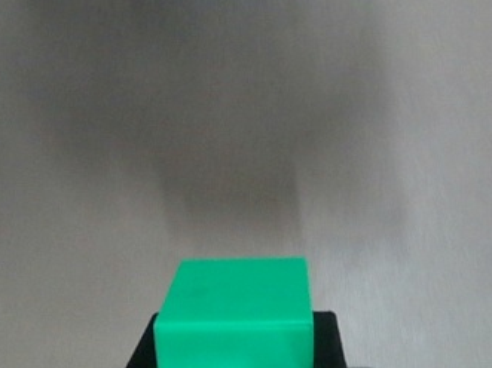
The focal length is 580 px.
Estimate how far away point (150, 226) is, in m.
0.22
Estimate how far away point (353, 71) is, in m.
0.21
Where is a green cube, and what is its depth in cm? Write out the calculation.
Position in the image: (237, 319)
Edges: (158, 361), (313, 356)
Size in the image = √((313 − 158)² + (361 − 356)²) = 155 px
True size ≈ 3.2 cm
Depth = focal length × true size / size in the image = 580 × 3.2 / 155 = 12.0 cm
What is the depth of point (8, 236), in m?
0.22
